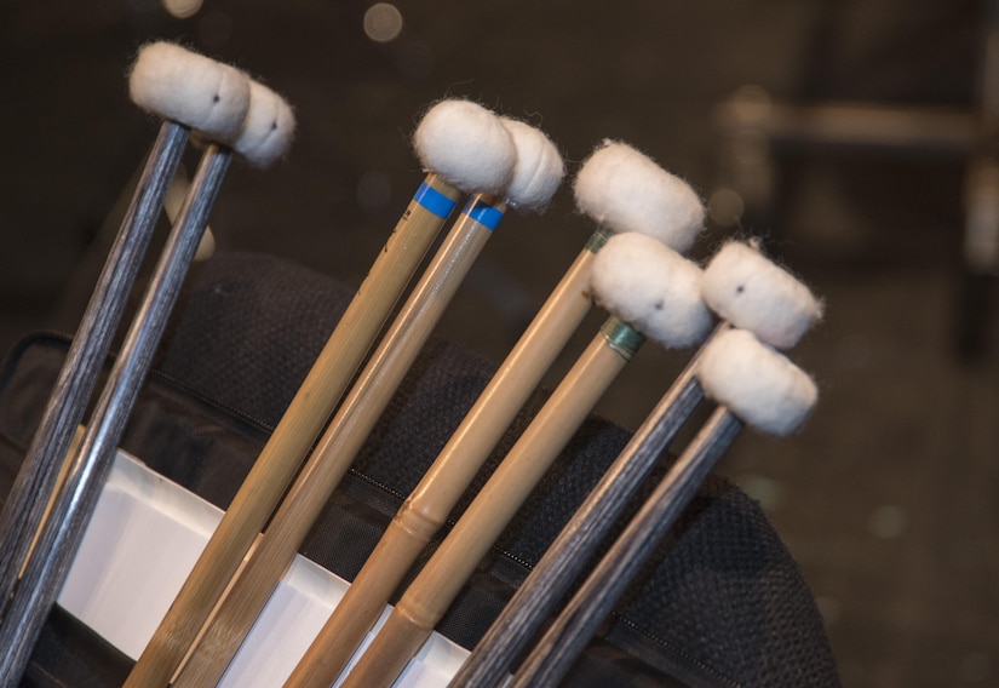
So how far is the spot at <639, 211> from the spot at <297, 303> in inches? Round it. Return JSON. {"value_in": 6}
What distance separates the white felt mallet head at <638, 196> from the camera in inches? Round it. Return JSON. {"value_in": 19}
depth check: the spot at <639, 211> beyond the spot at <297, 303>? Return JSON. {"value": false}
